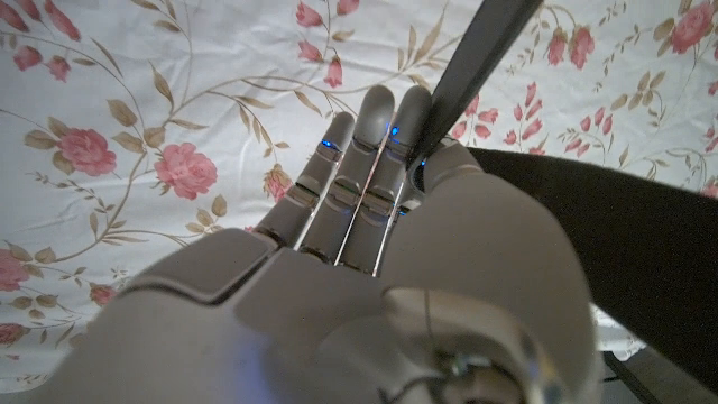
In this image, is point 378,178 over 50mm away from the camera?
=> yep
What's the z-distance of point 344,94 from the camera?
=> around 268mm
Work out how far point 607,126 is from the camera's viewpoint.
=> around 342mm
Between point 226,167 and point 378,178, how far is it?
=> around 244mm
